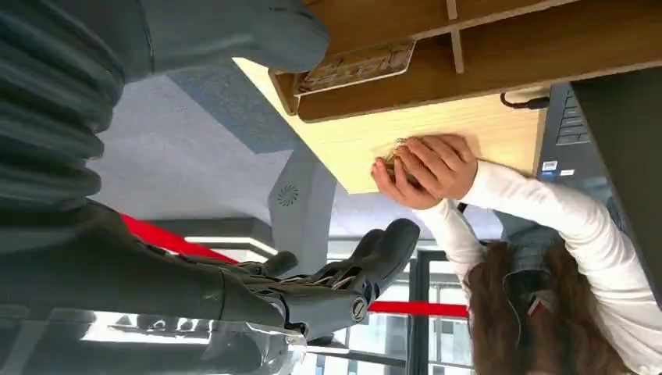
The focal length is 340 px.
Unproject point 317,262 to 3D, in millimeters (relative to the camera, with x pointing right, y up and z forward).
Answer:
(-58, -298, 1378)

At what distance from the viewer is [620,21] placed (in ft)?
0.503

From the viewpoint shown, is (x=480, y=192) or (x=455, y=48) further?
(x=480, y=192)

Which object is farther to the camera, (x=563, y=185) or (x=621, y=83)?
(x=563, y=185)

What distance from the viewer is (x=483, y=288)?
0.769 meters

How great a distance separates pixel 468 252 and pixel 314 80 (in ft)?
2.400

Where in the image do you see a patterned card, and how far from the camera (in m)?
(354, 66), 0.164 m

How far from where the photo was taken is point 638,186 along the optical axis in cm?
17.8

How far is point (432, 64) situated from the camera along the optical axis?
0.608 feet

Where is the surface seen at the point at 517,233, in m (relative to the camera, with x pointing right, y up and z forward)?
(0.456, -0.106, 0.825)

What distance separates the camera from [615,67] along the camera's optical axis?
146 mm

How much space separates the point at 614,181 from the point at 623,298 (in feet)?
1.856

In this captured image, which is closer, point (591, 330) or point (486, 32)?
point (486, 32)

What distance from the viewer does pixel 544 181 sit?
0.503 meters

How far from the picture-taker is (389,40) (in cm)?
16.7

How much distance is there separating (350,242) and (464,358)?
174.7 cm

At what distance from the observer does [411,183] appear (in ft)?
1.702

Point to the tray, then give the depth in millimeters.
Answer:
[500, 46], 173 millimeters
